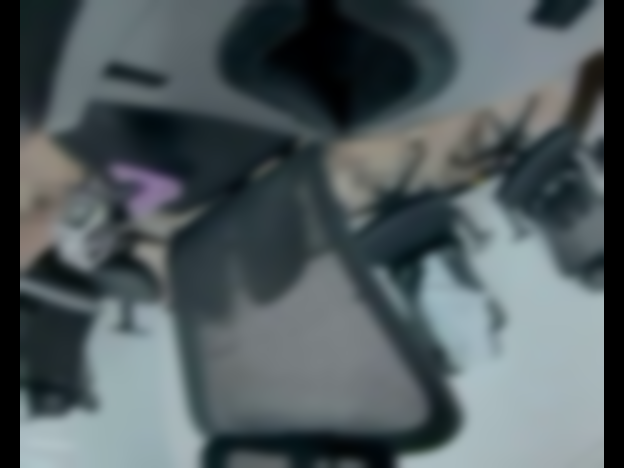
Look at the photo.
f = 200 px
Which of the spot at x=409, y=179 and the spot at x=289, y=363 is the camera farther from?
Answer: The farther one is the spot at x=409, y=179.
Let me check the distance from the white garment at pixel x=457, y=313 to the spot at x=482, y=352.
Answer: Just about 251 millimeters.
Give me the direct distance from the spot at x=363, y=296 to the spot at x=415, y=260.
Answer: That's roughly 944 millimeters.
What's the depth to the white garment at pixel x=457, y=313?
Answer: Estimated at 781 millimeters.
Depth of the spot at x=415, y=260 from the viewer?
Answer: Around 1010 millimeters.
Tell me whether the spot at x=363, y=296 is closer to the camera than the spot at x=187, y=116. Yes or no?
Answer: Yes
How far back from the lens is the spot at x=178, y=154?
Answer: It's roughly 377 millimeters from the lens.
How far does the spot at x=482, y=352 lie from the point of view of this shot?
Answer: 664 millimeters, roughly.
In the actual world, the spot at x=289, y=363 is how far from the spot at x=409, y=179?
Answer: Looks like 1027 millimeters.
